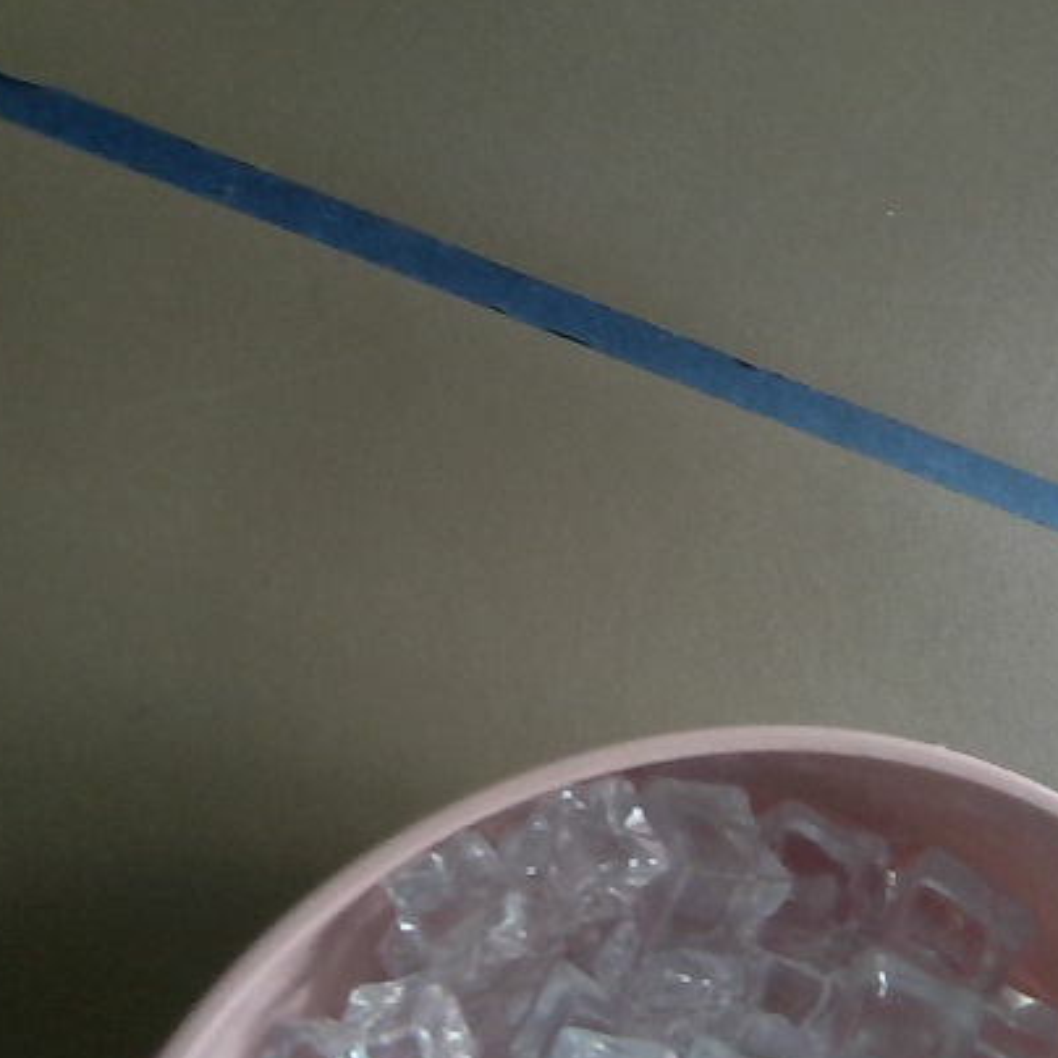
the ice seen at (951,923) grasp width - 19 millimetres
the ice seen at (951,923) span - 26 millimetres
